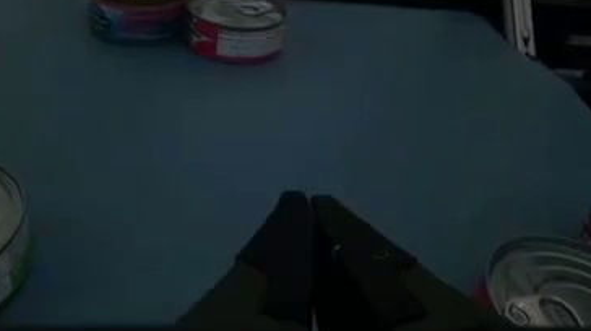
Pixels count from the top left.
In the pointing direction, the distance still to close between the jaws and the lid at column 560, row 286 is 0.094 meters.
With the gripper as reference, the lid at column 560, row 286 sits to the right.
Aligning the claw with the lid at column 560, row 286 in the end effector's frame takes 0.116 meters right and 0.085 meters down.
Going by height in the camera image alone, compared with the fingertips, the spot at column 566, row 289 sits lower.
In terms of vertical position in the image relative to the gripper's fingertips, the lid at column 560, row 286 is further down.
